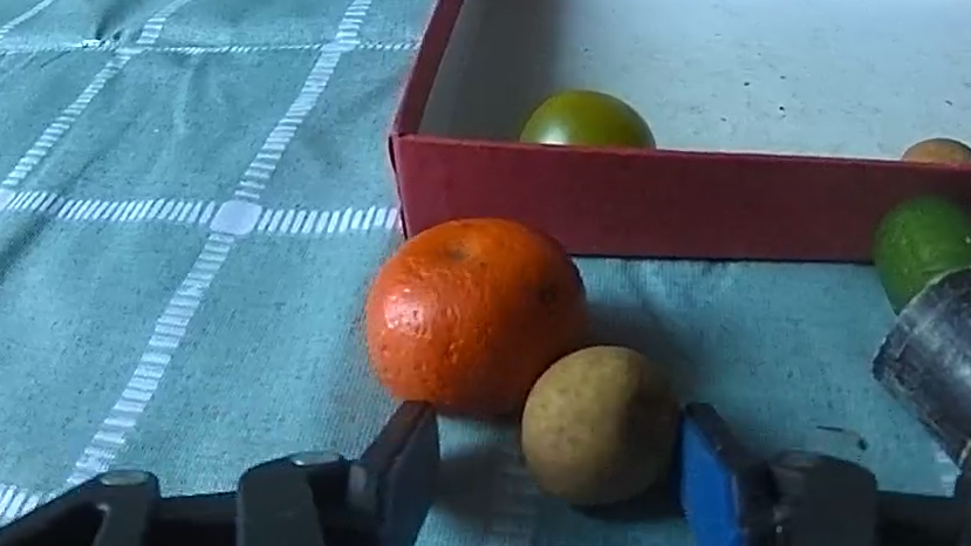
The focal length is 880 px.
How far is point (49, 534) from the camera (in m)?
0.080
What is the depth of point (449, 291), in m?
0.165
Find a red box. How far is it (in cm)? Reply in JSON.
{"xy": [880, 209], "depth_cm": 20.2}
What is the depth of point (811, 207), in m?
0.204
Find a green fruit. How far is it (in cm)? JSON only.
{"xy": [938, 241], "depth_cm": 18.3}
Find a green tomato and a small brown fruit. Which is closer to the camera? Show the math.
Green tomato: pixel (587, 118), depth ≈ 21.5 cm
Small brown fruit: pixel (601, 425), depth ≈ 14.7 cm
Depths: 14.7 < 21.5
Closer: small brown fruit
